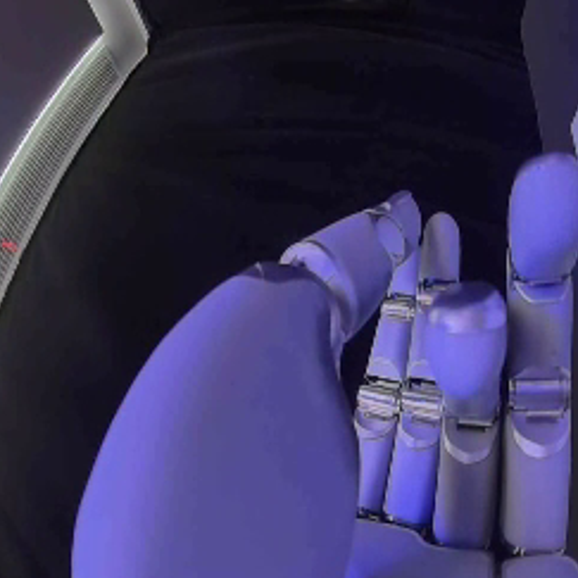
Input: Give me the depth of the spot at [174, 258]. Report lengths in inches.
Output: 29.8 inches.
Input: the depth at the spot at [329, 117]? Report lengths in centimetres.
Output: 82.0 centimetres.
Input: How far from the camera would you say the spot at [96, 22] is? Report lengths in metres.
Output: 1.122 metres.
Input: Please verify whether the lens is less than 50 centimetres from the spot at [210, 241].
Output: No.
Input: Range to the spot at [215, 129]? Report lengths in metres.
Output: 0.911 metres.
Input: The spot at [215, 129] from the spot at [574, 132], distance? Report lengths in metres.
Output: 0.868 metres.
